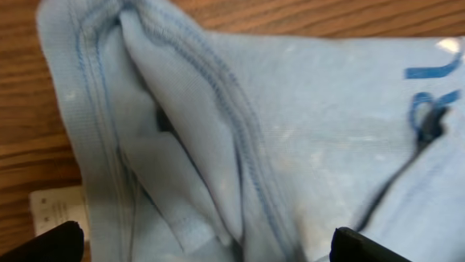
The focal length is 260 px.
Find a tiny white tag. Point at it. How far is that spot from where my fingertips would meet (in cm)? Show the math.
Where the fingertips would meet: at (206, 236), depth ≈ 9.5 cm
Tiny white tag: at (57, 204), depth ≈ 11.9 cm
Ahead = object depth − fingertip depth = 11.9 − 9.5 = 2.4 cm
Right of the fingertips ≈ -6.9 cm
Down from the fingertips ≈ -0.6 cm
Total distance = √(ahead² + right² + down²) = √(2.4² + (-6.9)² + (-0.6)²) = 7.3 cm
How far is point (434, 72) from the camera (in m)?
0.14
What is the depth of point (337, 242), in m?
0.09
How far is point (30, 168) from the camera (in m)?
0.12
